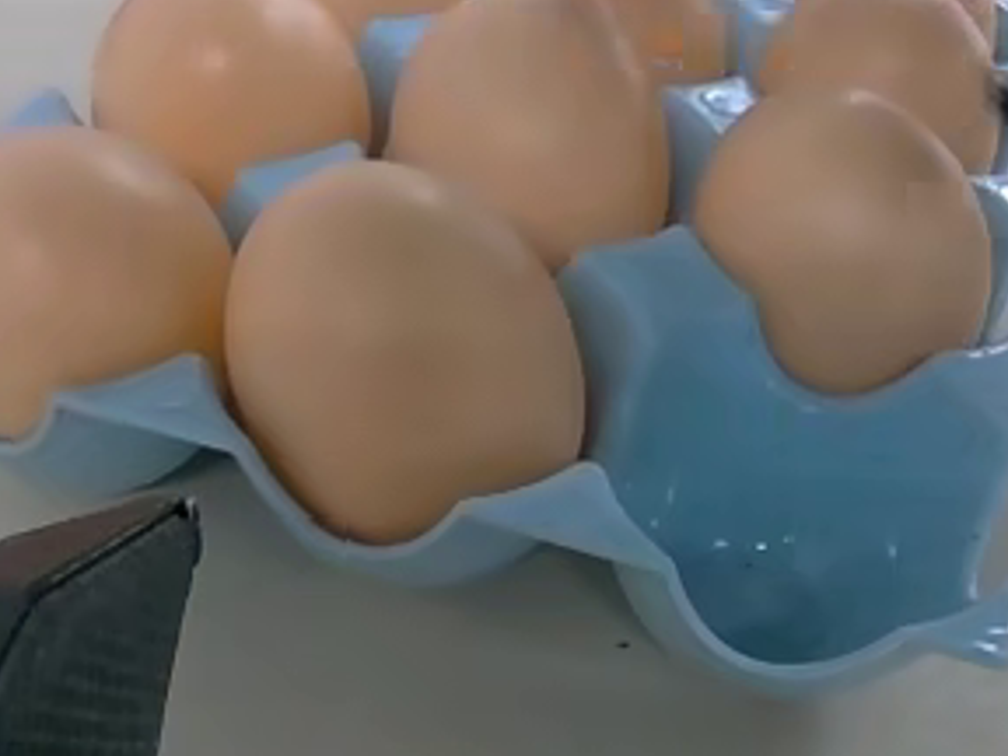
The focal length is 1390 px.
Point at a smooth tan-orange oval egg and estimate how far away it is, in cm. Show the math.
Location: (838, 215)
Opposite edges: (765, 99), (929, 360)
Size in the image = sqrt((929 - 765)^2 + (360 - 99)^2) = 308 px
Physical size ≈ 3.6 cm
Depth = focal length * physical size / size in the image = 1390 * 3.6 / 308 = 16.2 cm
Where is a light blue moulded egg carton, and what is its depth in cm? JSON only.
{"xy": [792, 533], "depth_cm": 15.2}
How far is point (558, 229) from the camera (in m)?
0.158
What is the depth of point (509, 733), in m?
0.145
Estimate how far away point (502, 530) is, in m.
0.127
